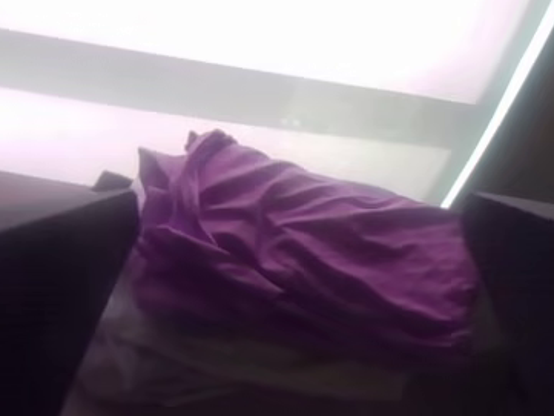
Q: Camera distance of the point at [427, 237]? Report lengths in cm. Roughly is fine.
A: 50
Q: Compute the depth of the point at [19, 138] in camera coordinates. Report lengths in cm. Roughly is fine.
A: 74
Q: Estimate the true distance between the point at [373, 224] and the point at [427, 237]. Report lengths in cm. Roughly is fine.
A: 6
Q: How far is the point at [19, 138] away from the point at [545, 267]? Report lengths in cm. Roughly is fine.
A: 80
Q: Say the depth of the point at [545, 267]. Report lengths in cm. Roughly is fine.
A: 8
